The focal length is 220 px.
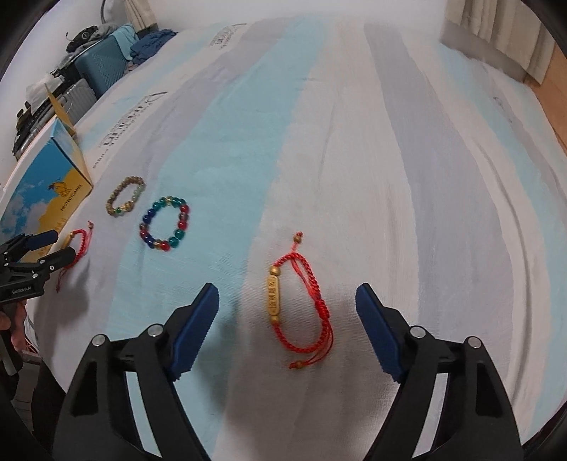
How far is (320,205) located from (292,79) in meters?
0.31

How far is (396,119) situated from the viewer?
276mm

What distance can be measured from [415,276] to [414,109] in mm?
311

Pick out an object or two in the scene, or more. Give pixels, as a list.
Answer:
- red cord bracelet (301,304)

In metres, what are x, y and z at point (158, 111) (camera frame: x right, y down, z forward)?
(-0.259, -0.235, 0.328)

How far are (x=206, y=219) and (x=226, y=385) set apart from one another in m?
0.15

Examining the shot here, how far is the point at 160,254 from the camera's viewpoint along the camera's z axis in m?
0.18

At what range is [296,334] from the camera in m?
0.15

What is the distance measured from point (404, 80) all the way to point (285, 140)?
37.5 centimetres

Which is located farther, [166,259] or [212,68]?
[212,68]

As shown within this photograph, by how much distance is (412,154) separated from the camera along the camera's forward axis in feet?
0.77

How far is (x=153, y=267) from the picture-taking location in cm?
17.8

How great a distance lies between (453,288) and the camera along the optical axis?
0.15 meters

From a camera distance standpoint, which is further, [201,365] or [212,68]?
[212,68]

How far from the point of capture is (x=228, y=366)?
13.9 cm

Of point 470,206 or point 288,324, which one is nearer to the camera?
point 288,324

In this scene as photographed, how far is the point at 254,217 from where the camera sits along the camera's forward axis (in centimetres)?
19.5

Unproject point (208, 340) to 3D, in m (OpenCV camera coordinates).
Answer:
(-0.064, 0.087, 0.148)
